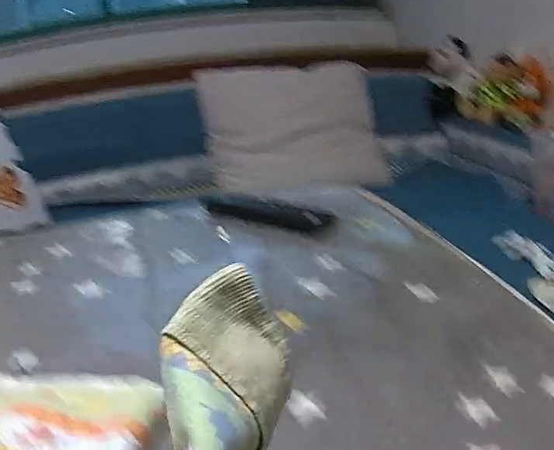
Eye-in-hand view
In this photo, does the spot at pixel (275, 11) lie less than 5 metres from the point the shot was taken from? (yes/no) Yes
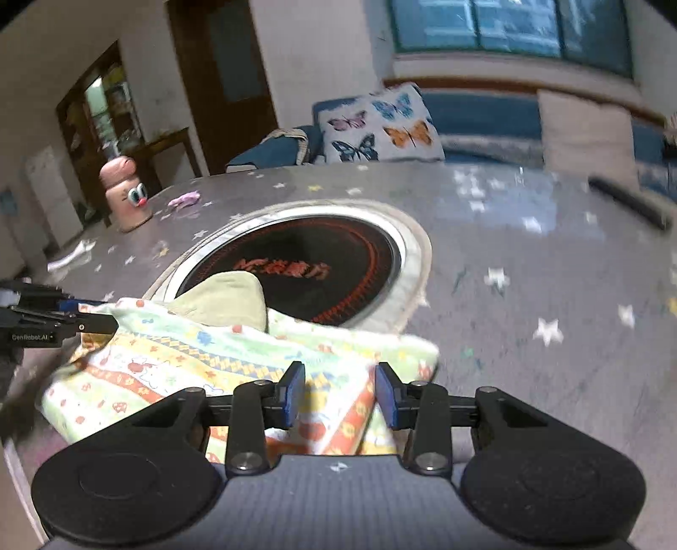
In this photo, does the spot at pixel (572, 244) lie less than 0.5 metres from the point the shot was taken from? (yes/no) Yes
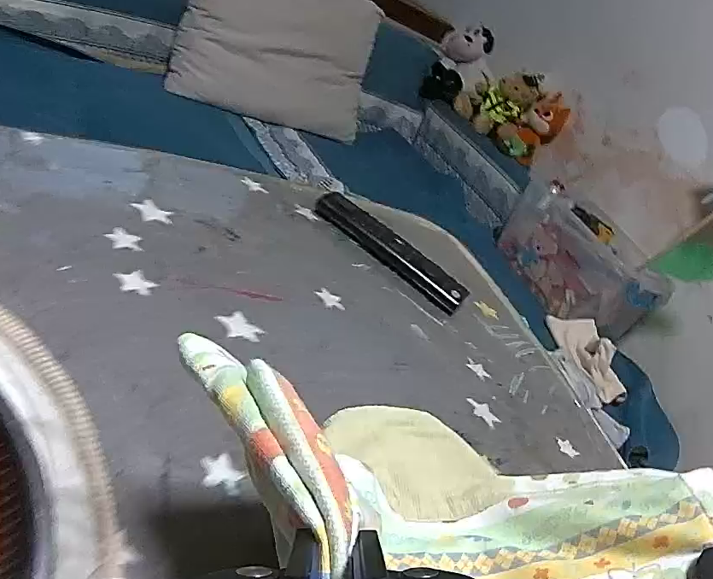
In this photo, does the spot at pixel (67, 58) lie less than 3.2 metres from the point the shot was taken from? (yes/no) Yes
